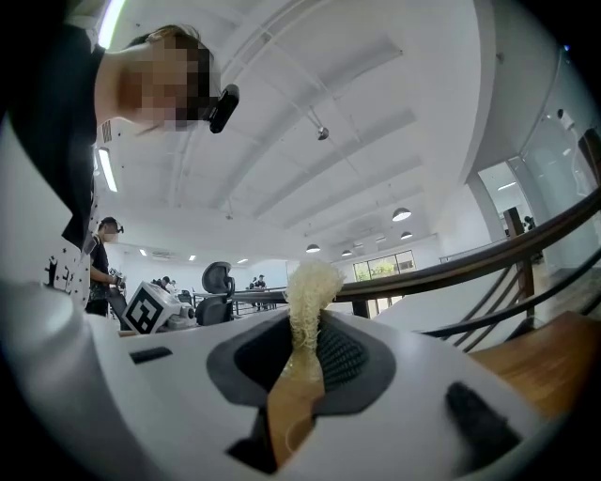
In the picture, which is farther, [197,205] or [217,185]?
[197,205]

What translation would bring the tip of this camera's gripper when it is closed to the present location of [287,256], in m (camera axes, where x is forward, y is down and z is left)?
(6.107, 0.597, 0.652)

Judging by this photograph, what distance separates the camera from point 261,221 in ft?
19.144

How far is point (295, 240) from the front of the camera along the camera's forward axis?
21.970ft

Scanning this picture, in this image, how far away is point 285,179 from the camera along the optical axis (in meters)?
3.909

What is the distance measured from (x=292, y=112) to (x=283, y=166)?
4.802ft

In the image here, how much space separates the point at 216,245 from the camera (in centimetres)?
515.0

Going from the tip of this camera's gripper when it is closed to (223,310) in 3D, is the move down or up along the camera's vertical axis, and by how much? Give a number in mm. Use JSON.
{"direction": "down", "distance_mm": 397}

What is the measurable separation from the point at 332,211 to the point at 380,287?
17.749ft

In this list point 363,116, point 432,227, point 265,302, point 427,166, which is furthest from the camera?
point 432,227

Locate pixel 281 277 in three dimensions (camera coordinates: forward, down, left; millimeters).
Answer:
(6235, 1633, 966)

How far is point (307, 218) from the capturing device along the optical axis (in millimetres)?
5706

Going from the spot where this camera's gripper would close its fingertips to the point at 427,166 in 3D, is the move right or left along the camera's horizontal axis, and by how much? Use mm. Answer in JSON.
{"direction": "right", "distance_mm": 3558}

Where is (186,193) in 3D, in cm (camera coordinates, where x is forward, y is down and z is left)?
(327.7, -134.9, 331.3)

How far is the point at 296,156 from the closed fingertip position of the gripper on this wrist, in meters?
3.679

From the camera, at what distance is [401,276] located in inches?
17.48

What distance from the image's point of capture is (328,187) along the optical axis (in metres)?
4.359

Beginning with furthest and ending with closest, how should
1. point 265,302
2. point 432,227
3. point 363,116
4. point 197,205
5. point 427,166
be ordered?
point 432,227
point 197,205
point 427,166
point 363,116
point 265,302

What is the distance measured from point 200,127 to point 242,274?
5734 mm

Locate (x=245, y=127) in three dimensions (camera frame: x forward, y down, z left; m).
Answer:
(2.129, -2.129, 1.067)

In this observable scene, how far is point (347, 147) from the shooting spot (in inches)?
116.71

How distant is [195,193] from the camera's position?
3.461 metres

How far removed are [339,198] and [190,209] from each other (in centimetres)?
494.6

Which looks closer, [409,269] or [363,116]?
[363,116]

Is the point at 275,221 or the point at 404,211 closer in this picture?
the point at 404,211

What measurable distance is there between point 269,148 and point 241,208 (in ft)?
9.490

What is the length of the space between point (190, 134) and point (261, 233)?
14.506 ft
